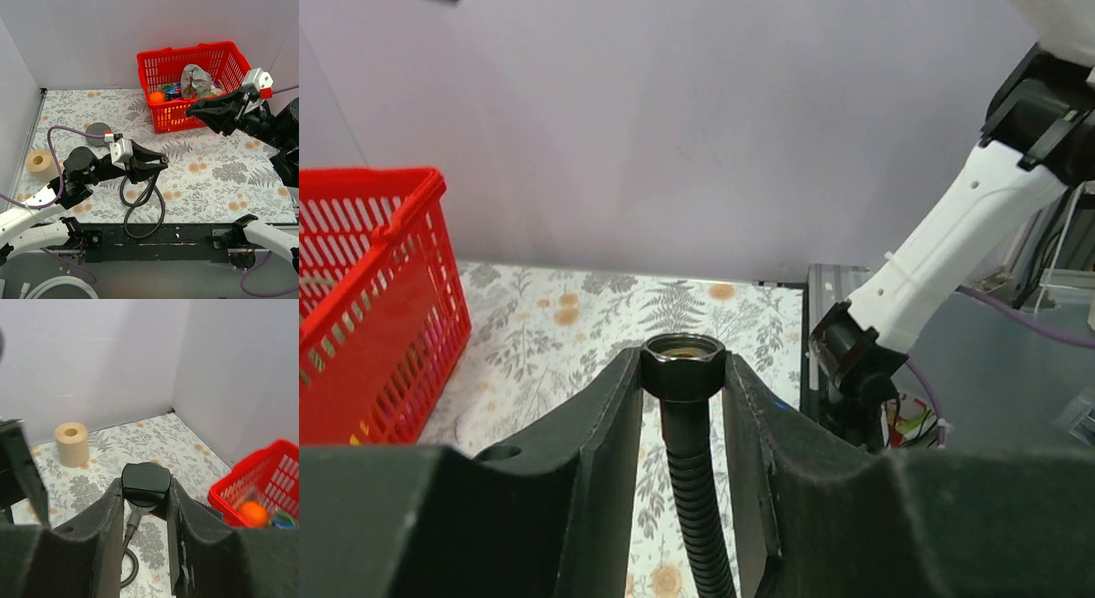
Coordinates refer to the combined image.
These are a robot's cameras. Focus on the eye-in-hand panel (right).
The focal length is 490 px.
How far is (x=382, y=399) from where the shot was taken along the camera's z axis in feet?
1.625

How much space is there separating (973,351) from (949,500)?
0.716m

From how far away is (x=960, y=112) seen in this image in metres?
0.611

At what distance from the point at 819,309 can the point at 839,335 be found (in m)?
0.239

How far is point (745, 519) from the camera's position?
0.088m

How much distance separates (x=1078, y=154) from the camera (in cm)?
35.2

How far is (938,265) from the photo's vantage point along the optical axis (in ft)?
1.348

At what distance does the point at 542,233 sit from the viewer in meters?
0.841

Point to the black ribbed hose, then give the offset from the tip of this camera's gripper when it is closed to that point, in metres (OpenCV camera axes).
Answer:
[697,498], offset (0.004, 0.040, -0.004)

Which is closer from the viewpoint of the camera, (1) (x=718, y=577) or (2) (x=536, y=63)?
(1) (x=718, y=577)

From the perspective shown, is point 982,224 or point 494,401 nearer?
point 982,224

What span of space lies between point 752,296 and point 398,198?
49.8 centimetres

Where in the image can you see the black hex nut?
(684,358)

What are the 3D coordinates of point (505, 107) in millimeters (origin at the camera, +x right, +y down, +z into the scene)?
(-266, -284, 705)

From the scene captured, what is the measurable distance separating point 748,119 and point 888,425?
428 millimetres

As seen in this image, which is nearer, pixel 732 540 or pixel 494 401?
pixel 732 540

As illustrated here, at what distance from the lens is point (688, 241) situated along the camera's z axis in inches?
31.40

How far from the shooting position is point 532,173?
0.769 metres

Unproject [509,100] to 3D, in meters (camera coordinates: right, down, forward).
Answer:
(-0.258, -0.291, 0.699)
